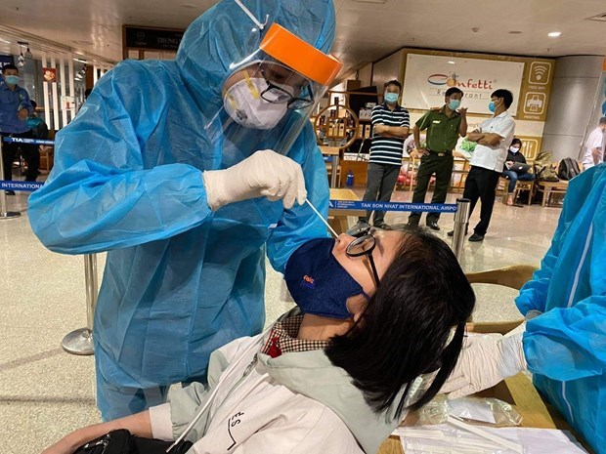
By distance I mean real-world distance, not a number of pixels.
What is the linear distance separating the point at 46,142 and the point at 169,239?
4.27 meters

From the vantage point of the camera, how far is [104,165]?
0.81 meters

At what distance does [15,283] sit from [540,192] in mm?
7572

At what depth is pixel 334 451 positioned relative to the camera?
2.37 ft

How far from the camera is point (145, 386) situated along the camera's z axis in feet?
3.34

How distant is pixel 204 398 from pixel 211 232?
1.16ft

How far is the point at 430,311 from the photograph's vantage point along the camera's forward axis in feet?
2.47

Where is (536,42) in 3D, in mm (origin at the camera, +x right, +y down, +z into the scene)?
(3813, -3022, 7438)

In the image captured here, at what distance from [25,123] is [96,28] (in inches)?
151

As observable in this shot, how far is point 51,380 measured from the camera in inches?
77.9

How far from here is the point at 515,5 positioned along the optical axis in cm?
545

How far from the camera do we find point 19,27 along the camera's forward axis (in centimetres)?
880

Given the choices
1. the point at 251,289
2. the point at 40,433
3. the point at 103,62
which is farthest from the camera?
the point at 103,62

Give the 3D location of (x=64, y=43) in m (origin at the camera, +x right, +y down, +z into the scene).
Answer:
(-5.38, -4.15, 10.27)

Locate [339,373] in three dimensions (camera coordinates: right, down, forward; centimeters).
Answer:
(6, 25, 78)

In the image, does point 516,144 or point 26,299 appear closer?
point 26,299

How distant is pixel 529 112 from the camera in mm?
8844

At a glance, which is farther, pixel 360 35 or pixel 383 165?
pixel 360 35

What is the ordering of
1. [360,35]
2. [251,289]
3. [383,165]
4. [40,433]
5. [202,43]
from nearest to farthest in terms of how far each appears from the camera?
[202,43] < [251,289] < [40,433] < [383,165] < [360,35]

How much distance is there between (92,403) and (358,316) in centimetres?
150

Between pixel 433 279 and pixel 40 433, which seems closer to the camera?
pixel 433 279

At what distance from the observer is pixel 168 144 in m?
0.93

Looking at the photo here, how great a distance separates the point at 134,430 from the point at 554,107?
9.69 metres
